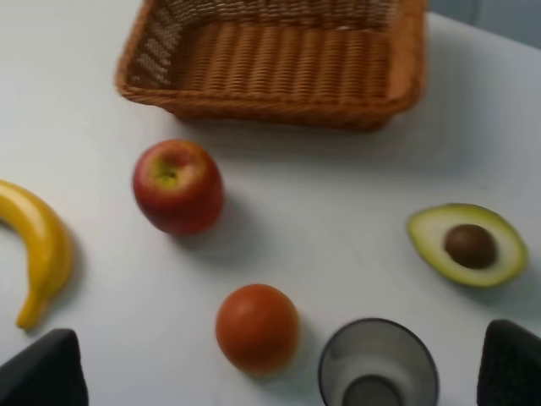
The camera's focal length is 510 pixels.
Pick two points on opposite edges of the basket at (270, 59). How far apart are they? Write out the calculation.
Real span ≈ 27.7 cm
Edge pixels: (118, 64), (424, 64)
Span in pixels = 424 − 118 = 306 px
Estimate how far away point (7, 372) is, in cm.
9.3
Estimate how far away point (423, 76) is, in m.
0.440
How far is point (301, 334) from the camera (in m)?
0.416
